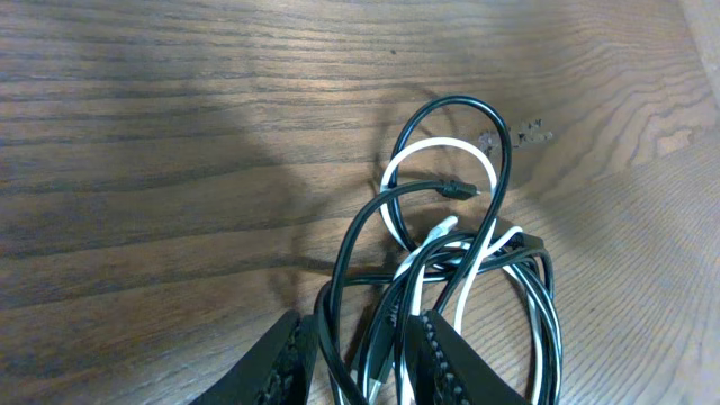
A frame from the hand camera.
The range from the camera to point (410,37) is 207 mm.
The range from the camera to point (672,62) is 454 mm.
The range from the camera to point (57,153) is 111 mm.
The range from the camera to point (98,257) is 112 mm.
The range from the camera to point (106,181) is 117 mm.
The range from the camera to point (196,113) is 136 mm.
